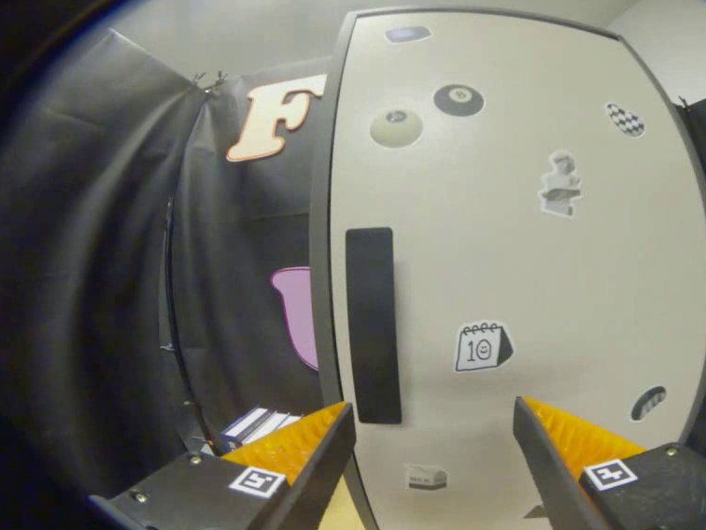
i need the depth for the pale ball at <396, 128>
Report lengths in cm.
22.1 cm
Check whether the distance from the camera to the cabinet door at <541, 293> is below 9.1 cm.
nope
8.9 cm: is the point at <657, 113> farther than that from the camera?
yep
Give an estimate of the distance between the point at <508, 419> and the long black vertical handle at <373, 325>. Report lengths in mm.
140 mm
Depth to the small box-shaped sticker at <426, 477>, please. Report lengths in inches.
8.1 in
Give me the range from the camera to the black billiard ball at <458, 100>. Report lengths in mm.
211 mm
